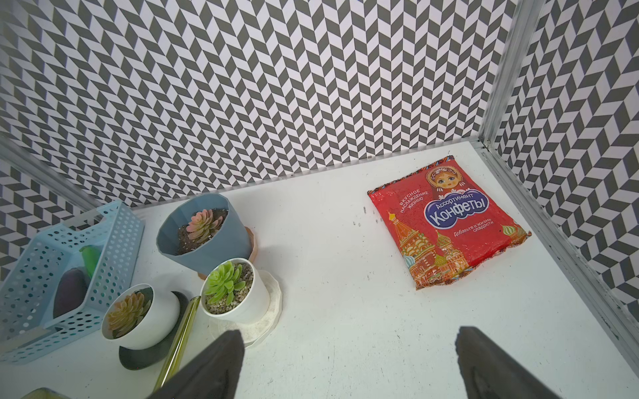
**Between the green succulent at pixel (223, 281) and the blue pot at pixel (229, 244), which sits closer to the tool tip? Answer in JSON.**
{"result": "green succulent"}

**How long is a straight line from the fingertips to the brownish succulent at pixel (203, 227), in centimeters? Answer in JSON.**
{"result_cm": 41.8}

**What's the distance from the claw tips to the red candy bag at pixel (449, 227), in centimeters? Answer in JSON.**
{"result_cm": 37.6}

